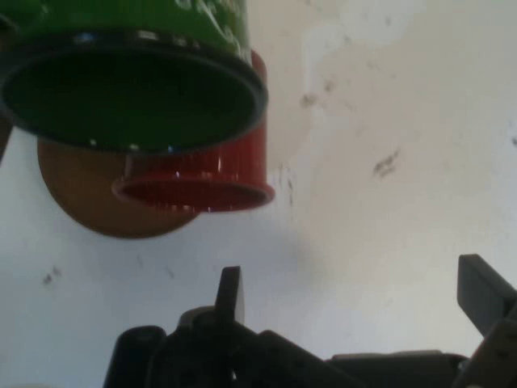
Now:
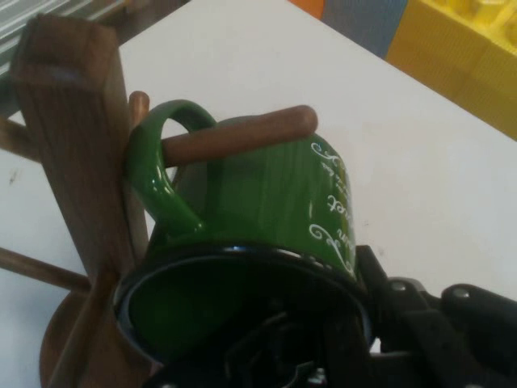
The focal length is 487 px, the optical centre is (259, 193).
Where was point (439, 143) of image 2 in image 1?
out of view
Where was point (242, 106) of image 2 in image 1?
out of view
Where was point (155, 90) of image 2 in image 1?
out of view
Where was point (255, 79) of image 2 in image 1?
out of view
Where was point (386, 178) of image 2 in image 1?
out of view
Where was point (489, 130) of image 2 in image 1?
out of view
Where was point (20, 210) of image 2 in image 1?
out of view
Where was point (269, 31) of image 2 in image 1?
out of view
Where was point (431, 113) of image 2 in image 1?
out of view
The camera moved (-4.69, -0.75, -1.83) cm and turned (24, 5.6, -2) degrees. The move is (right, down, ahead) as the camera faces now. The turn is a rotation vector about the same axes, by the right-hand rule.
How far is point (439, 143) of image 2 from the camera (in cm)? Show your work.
Same point in image 1: out of view, so can't triangulate
Depth by eye ≈ 53.3 cm
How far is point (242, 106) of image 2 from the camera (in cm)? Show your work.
Same point in image 1: out of view, so can't triangulate
Depth by eye ≈ 53.2 cm
